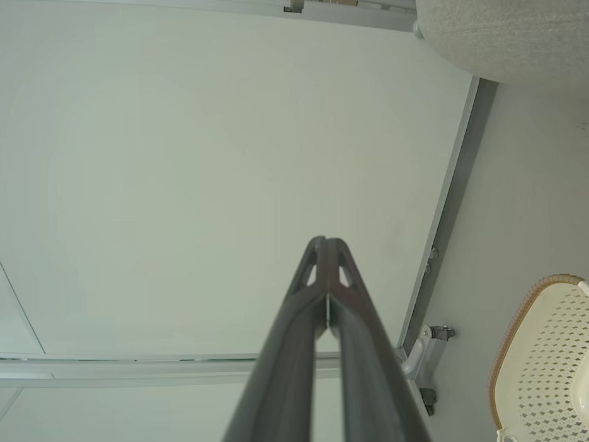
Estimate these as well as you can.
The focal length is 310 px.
**Please tell me the depth of point column 58, row 85 as seen from the camera. I need it in inches.**
26.4

**How far is point column 526, row 229 from where the picture was taken (inches)?**
23.2

**Camera distance of point column 67, row 319 (inches)?**
38.7

**If you stretched a string from point column 169, row 416 straight to point column 526, row 229, how long would it be (inches)?**
38.5

**Going by depth from the camera, is point column 354, row 126 the nearer one relative to point column 169, row 416? Return a boolean.**
true

**How far are point column 582, row 382 and point column 58, row 85 from each other (inches)?**
44.1

**From where the camera is, is point column 84, row 157 the more distant one compared to point column 582, row 382? Return a boolean.**
true

**I'd like to know the distance between point column 67, row 319 and point column 84, row 157. I need it in inches.**
21.8

